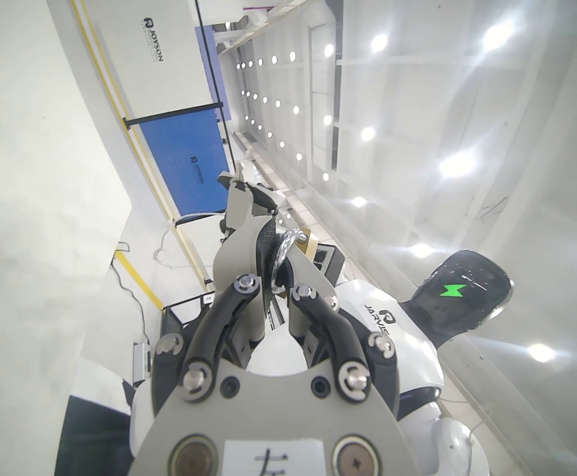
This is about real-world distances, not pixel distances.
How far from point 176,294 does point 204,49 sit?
115.87 inches

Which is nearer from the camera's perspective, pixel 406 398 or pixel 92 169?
pixel 406 398

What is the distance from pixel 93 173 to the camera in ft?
1.38

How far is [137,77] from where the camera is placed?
2.15 metres

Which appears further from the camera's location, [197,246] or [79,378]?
[197,246]

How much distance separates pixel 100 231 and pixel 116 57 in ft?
9.01

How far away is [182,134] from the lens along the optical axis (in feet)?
8.49

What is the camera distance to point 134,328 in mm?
1482

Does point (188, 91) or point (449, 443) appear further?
point (188, 91)

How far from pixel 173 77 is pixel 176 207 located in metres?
1.59

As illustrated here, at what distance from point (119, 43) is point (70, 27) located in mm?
429

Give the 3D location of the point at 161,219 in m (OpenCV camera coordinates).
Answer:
(-1.570, -0.244, 2.799)

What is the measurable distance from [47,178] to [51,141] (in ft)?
0.24

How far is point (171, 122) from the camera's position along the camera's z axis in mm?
2491

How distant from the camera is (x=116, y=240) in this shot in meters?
0.45

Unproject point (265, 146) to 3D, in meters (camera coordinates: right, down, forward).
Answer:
(-0.603, -3.604, 8.450)

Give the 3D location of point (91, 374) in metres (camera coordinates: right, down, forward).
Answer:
(-0.581, 0.421, 0.617)

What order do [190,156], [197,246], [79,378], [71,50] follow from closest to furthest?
[79,378]
[71,50]
[190,156]
[197,246]

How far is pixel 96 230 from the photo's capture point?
15.27 inches

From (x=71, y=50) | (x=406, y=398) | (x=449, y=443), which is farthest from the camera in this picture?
(x=71, y=50)

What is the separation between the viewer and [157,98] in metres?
2.31

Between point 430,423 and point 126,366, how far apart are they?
62.56 inches

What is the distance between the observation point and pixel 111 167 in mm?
503
